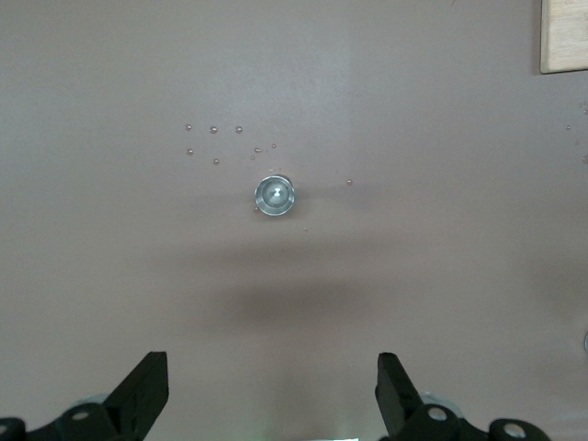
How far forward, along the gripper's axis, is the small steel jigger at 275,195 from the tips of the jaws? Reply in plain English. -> Counting only the direction the gripper points, the small steel jigger at 275,195 is ahead of the jaw tips by 279 millimeters.
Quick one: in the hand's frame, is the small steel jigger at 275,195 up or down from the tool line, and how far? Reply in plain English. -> In the wrist camera image, the vertical offset of the small steel jigger at 275,195 from the gripper's pointing line is 74 millimeters up.
